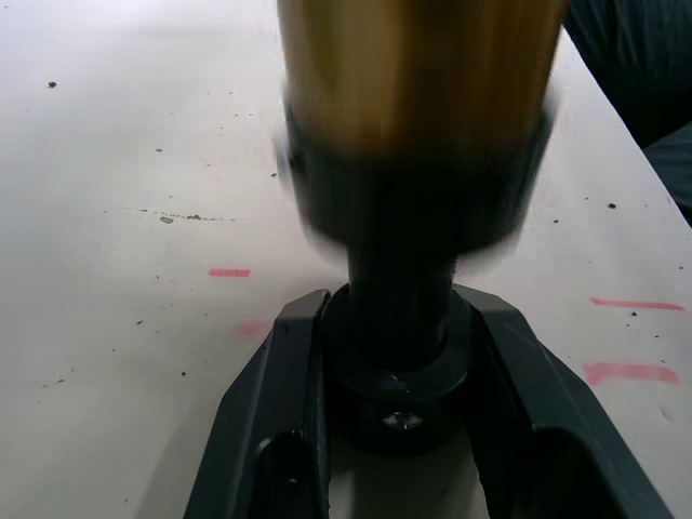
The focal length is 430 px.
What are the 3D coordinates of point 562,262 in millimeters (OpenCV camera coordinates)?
(60, 1, 117)

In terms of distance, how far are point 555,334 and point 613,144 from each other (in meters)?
0.098

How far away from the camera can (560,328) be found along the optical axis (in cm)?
10.2

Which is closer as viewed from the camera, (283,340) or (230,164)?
(283,340)

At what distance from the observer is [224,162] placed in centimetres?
14.3

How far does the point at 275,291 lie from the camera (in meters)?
0.107

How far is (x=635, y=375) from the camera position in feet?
0.309

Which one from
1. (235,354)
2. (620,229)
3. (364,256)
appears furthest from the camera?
(620,229)

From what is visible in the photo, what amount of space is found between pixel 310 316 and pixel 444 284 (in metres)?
0.026

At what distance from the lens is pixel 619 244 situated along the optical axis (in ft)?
0.400

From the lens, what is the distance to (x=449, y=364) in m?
0.071

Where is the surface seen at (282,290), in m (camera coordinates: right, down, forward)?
(-0.016, 0.008, 0.107)

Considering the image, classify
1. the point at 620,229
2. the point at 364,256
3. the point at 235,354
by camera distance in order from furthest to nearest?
the point at 620,229 > the point at 235,354 > the point at 364,256

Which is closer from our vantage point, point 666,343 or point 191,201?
point 666,343

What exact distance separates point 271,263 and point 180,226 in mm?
32

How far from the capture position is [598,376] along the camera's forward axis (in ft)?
0.309

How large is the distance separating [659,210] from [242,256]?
129 mm

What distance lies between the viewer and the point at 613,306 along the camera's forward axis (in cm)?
10.7

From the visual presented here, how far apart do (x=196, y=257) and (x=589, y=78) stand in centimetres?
19.4

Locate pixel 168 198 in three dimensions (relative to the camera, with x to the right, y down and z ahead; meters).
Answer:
(-0.054, -0.019, 0.131)

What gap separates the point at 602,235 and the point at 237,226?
10.7cm

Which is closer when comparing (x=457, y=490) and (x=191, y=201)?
(x=457, y=490)

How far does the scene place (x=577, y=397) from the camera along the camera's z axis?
0.201 ft
